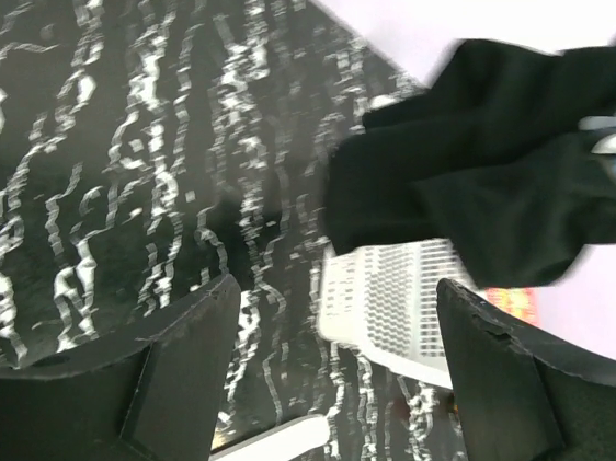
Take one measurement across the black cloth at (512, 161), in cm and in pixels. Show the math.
Actual span ≈ 17.6 cm
Edge pixels: (501, 43), (524, 286)
Span in pixels = √((524 - 501)² + (286 - 43)²) = 244 px
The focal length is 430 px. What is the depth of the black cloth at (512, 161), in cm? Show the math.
Distance = focal length × actual span / span in pixels = 430 × 17.6 / 244 = 31.0 cm
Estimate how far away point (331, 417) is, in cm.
49.8
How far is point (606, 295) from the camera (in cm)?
79.8
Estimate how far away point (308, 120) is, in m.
0.610
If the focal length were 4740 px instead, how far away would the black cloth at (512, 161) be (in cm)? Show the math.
Distance = focal length × actual span / span in pixels = 4740 × 17.6 / 244 = 341.9 cm
